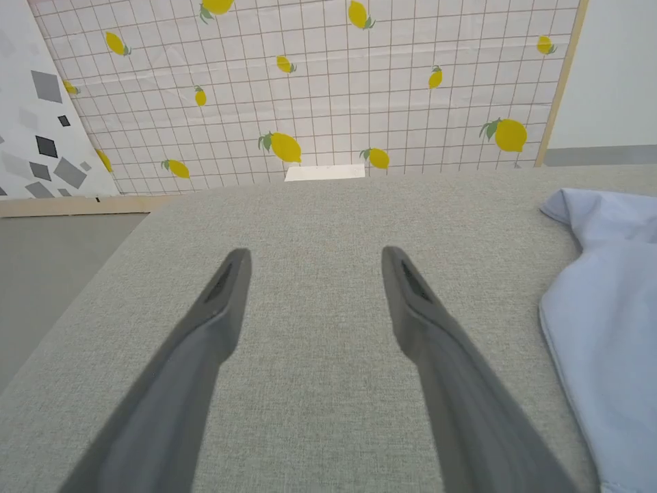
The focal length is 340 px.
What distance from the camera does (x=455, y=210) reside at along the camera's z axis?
1.132 ft

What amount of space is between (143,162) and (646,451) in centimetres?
112.4

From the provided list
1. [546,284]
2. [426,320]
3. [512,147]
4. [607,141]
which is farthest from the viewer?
[607,141]

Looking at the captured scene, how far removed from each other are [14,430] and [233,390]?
0.530 ft

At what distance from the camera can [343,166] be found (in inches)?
36.85

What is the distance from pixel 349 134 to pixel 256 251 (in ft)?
2.147

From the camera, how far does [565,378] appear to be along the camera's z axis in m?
0.206

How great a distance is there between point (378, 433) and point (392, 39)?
2.628 feet

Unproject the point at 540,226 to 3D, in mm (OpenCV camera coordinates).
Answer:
(193, -18, 316)

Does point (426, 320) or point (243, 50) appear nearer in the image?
point (426, 320)

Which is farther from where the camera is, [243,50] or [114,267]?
[243,50]

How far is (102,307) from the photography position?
11.54 inches

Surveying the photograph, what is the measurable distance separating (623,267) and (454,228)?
0.415ft

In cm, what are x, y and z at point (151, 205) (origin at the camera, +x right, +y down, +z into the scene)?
(-58.1, -13.7, 104.5)

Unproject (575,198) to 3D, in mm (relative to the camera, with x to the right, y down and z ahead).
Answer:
(216, -43, 301)

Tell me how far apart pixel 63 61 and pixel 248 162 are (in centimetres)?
53.4

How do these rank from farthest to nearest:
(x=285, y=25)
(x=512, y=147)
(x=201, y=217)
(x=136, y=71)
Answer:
(x=512, y=147) > (x=136, y=71) > (x=285, y=25) > (x=201, y=217)

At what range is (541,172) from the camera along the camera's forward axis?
415mm

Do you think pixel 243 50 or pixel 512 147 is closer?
pixel 243 50

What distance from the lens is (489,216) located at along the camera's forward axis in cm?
33.3

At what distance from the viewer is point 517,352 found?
0.220 m

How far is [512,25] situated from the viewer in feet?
2.356

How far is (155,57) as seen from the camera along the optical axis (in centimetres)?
76.7
